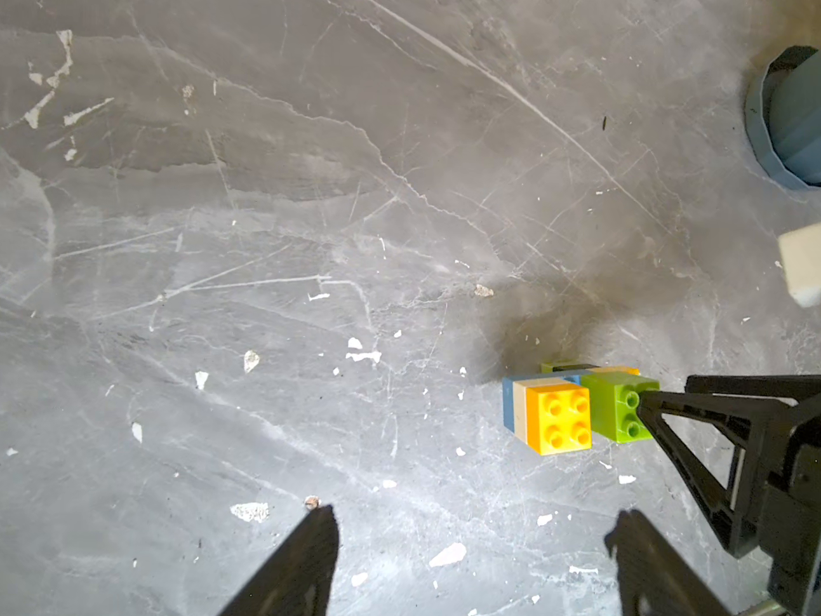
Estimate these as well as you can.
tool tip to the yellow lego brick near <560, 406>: 6.5in.
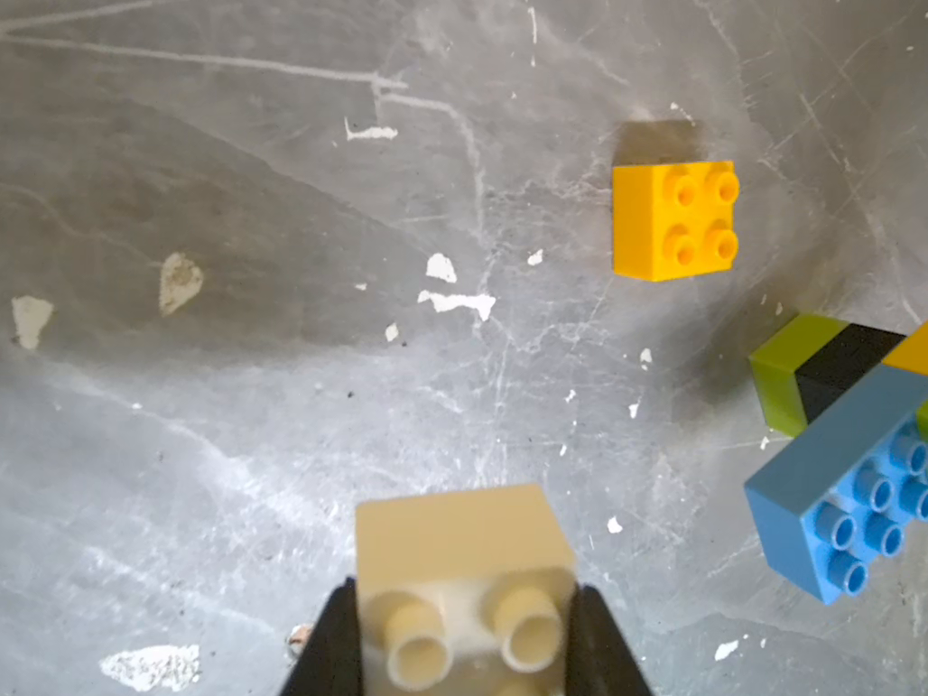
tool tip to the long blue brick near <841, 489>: 5.1in.
